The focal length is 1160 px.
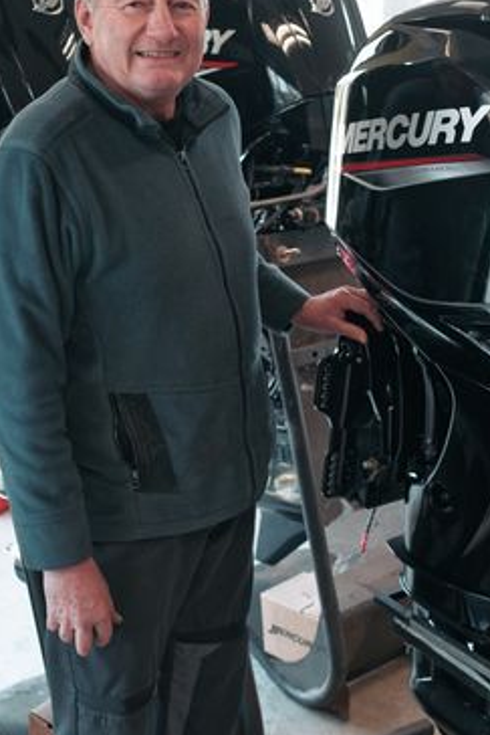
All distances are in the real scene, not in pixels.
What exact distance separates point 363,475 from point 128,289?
440 mm

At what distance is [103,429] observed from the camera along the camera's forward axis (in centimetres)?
154

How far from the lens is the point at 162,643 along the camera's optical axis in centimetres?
168

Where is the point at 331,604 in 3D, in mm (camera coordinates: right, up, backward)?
(176, -480, -2332)

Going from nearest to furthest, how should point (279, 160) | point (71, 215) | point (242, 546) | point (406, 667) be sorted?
point (71, 215), point (242, 546), point (279, 160), point (406, 667)

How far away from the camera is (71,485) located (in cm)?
149

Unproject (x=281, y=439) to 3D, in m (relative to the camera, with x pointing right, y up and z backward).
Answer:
(0.08, -0.15, -2.38)

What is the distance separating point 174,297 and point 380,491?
42 centimetres

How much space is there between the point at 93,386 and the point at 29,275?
179 millimetres

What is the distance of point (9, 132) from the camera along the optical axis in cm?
149

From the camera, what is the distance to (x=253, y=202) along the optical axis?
7.60 ft

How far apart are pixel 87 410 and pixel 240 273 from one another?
291mm

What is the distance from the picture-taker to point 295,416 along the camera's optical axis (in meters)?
2.23

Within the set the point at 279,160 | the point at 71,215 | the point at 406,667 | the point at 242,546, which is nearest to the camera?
the point at 71,215

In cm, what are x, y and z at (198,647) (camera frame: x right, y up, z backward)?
(-7, -44, -180)

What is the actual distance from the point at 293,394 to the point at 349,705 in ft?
2.41

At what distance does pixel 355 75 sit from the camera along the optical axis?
1.58m

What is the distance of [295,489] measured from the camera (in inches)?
96.3

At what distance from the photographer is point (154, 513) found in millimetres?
1575

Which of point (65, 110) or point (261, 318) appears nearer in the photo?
point (65, 110)

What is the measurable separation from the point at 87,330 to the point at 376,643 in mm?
1371

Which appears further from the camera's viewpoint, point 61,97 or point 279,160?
point 279,160

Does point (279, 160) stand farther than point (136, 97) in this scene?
Yes
